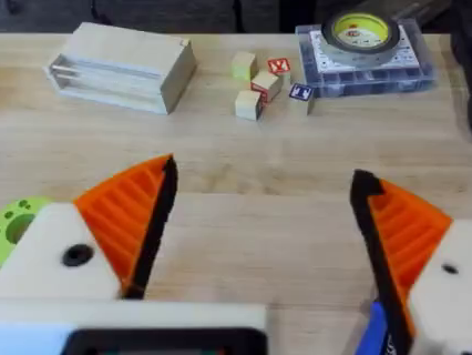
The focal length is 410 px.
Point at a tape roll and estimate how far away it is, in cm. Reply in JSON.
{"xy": [361, 33], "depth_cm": 62.0}
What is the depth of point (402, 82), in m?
0.578
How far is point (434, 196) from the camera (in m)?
0.495
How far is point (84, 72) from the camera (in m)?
0.604
